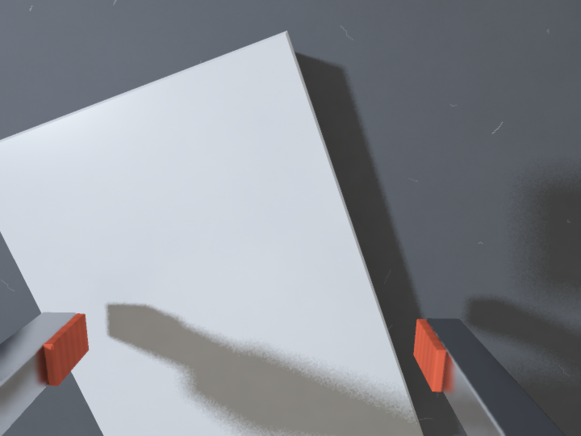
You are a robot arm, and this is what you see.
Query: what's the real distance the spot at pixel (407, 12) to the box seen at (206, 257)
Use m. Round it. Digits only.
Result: 0.11
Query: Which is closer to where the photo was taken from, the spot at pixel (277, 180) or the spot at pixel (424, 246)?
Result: spot at pixel (277, 180)
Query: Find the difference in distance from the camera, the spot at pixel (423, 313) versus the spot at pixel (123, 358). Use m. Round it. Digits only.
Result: 0.03
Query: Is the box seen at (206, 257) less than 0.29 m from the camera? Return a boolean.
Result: true
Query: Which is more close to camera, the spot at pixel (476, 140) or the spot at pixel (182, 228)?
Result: spot at pixel (182, 228)
